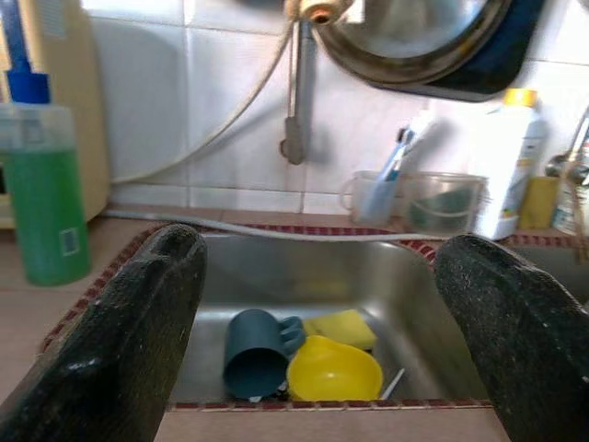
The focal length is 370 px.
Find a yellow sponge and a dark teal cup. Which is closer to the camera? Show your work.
Yellow sponge: pixel (344, 324), depth ≈ 56.2 cm
Dark teal cup: pixel (255, 352), depth ≈ 47.0 cm
Comparison: 47.0 < 56.2
Closer to the camera: dark teal cup
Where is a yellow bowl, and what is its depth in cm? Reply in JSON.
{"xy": [335, 370], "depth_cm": 44.4}
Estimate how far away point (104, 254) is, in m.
0.44
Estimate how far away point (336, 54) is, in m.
0.54
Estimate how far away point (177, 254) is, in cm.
8.3
